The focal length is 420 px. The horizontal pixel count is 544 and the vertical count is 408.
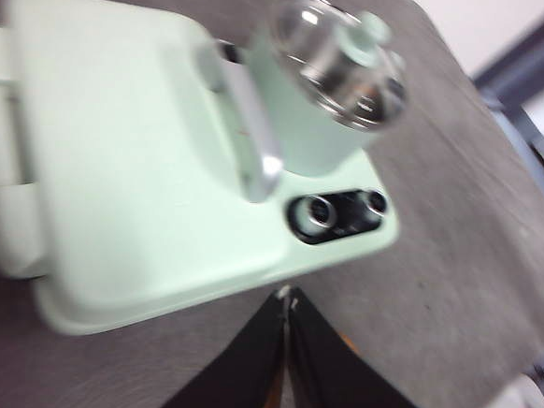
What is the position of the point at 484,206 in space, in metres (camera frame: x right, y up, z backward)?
(0.357, -0.004, -0.704)

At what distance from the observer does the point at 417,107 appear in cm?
75.1

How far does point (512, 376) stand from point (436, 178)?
29.7 cm

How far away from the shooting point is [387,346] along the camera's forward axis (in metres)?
0.45

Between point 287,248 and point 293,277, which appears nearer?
point 287,248

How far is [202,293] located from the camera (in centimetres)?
29.4

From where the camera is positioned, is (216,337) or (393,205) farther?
(393,205)

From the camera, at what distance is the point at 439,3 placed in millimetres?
1044

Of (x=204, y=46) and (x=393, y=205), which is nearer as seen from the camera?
(x=204, y=46)

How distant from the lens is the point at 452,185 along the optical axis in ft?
2.24

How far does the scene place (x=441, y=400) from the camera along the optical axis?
0.45m

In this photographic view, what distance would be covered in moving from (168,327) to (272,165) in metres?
0.15

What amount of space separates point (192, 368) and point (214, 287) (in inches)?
3.34

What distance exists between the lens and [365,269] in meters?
0.49

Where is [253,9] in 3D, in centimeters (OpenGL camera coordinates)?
(-2.7, 28.7, -62.9)

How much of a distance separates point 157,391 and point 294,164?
223 mm

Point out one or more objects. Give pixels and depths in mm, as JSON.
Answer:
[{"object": "steamer", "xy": [303, 125], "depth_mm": 367}, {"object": "lid", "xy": [340, 60], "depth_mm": 377}]

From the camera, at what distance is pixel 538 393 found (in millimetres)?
540
